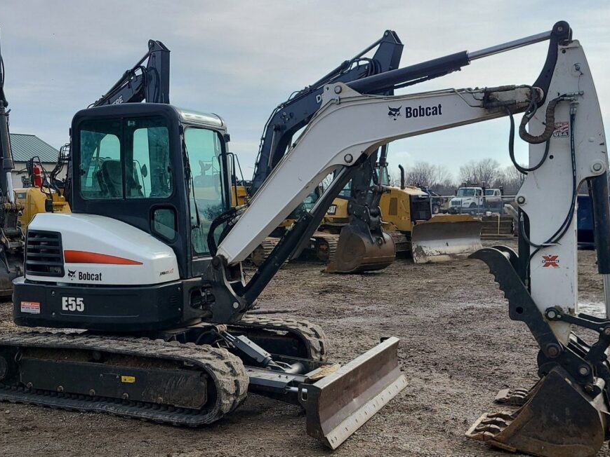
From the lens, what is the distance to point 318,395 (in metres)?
4.81

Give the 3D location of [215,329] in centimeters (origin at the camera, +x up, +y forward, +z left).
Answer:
(-93, 629, 82)

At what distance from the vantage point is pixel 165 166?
5.86 metres

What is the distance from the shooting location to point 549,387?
451 cm

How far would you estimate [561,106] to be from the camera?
4.74 meters

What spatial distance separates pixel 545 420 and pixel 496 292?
26.2 ft

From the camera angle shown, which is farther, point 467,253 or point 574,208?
point 467,253

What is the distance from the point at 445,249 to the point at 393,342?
11.4m

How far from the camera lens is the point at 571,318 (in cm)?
465

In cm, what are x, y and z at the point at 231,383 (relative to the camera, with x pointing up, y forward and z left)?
(-117, 517, 56)

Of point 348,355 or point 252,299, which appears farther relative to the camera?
point 348,355

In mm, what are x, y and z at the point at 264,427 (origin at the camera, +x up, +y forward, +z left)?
(-1568, 5365, 314)

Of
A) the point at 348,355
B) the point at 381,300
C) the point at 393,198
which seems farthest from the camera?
the point at 393,198

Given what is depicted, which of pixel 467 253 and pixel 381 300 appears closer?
pixel 381 300

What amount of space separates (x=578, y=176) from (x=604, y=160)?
7.5 inches

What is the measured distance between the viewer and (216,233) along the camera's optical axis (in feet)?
20.1

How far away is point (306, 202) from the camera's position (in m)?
16.2

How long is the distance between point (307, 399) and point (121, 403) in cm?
178

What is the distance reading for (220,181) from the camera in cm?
635

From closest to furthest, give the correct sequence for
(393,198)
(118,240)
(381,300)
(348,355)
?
(118,240) < (348,355) < (381,300) < (393,198)

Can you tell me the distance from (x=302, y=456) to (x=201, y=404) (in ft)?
3.19

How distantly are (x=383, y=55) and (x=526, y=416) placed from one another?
9.46 meters

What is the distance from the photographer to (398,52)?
42.1 feet
